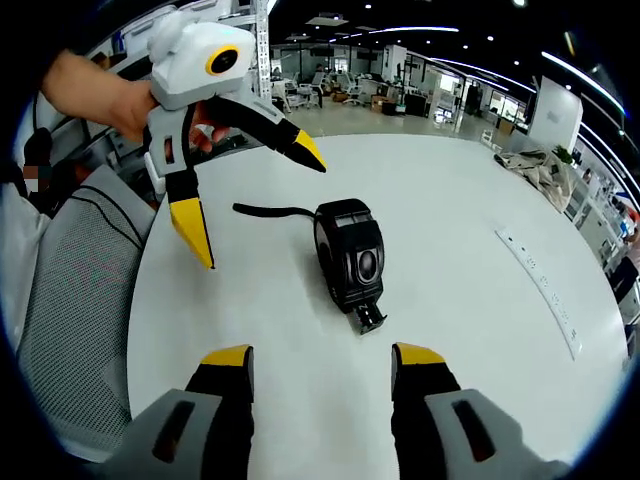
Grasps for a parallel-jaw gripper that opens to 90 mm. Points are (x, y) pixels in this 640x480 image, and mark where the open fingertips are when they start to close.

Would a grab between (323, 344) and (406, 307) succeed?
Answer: No

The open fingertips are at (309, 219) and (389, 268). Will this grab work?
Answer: Yes

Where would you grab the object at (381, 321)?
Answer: [[298, 254], [399, 245]]

